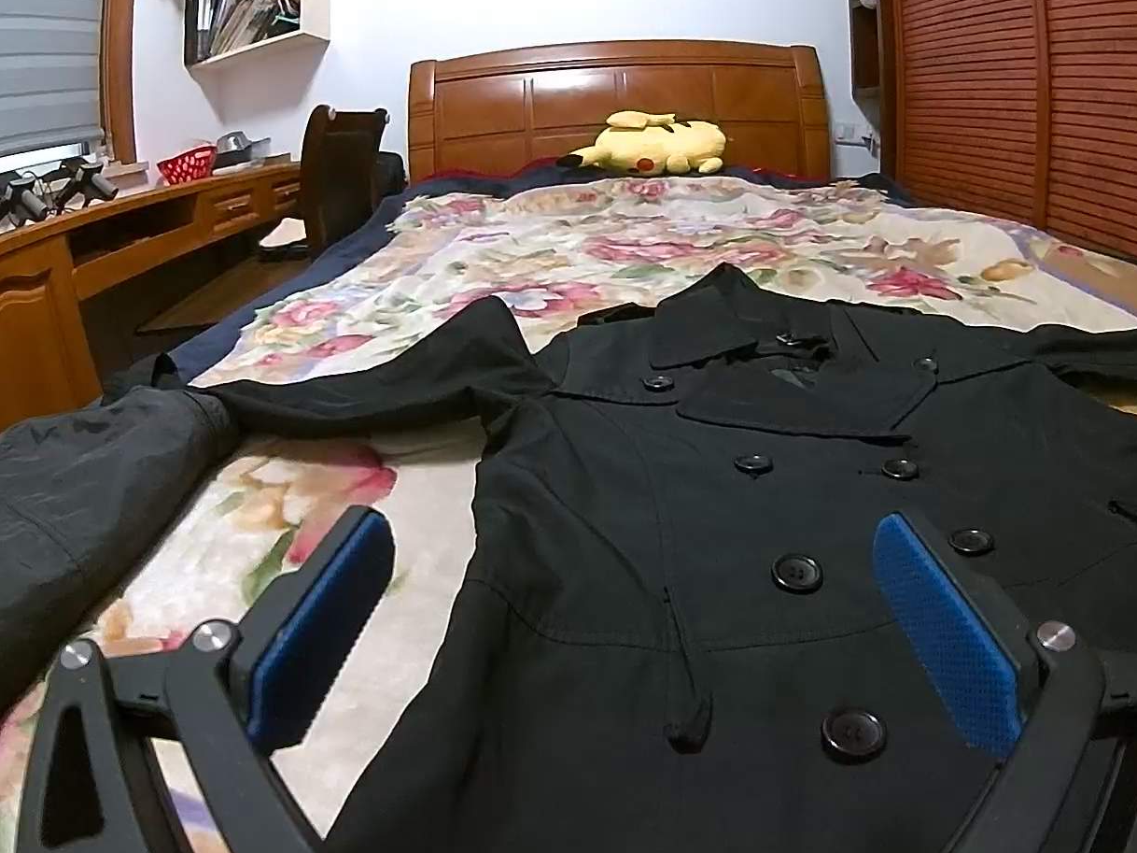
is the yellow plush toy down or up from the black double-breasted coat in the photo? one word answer up
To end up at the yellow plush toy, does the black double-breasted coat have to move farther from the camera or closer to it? farther
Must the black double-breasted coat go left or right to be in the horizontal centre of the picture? left
